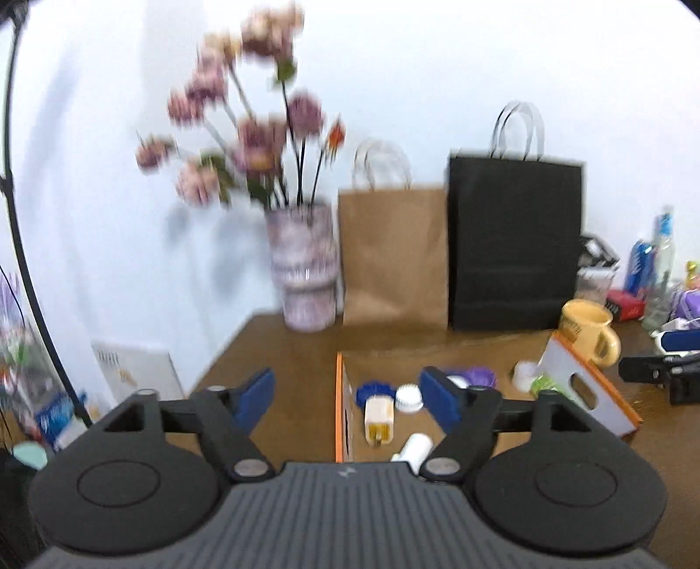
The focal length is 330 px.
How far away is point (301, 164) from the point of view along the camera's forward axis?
1.599ft

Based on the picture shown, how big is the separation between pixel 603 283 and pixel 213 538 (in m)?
0.72

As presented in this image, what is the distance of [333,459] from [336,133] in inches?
15.90

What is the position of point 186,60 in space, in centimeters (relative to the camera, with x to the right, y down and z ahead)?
(-37.9, -53.9, 54.7)

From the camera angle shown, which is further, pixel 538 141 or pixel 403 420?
pixel 538 141

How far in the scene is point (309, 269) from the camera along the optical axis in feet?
1.90

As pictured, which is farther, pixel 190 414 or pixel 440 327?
pixel 440 327

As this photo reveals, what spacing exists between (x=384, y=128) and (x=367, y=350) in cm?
41.9

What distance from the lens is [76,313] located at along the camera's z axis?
0.90 m

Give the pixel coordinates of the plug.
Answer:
(380, 415)

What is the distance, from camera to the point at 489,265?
1.770ft

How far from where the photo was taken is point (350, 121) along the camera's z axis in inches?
22.73

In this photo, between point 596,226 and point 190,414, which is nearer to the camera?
point 190,414

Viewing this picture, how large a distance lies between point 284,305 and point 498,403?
0.59m

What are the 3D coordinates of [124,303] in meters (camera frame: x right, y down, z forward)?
(-0.689, 0.035, 0.834)

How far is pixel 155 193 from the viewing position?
68.6 centimetres

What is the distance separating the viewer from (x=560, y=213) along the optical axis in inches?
18.91

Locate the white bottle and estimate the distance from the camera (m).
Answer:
(416, 447), 0.316 m

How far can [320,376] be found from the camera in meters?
0.50
